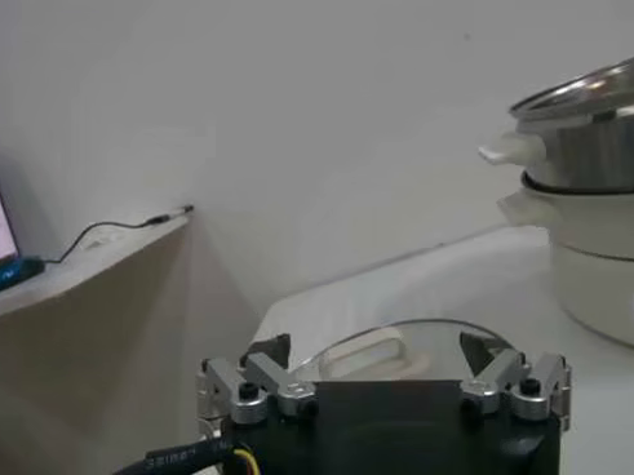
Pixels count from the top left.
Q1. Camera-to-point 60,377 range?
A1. 942 millimeters

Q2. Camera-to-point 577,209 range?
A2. 324 millimeters

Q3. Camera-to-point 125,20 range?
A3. 724 millimeters

